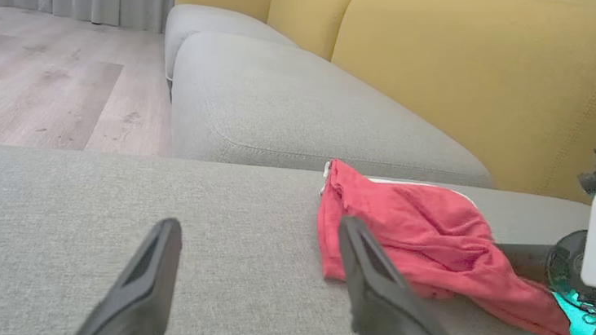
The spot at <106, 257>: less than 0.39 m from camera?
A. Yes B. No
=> A.
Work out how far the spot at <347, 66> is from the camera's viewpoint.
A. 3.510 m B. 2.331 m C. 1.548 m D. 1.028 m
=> C.
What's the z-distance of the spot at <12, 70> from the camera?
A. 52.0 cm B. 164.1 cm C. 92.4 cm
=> B.
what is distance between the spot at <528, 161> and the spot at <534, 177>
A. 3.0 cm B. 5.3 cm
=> A.
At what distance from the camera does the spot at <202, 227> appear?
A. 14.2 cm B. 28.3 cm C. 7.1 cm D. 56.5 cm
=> B.
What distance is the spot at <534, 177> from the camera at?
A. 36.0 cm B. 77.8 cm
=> B.
